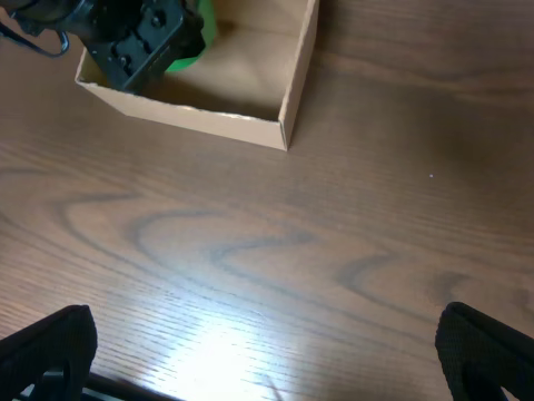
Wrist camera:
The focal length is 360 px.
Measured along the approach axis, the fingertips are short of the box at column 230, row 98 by 34.5 cm.
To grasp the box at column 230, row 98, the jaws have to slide left.
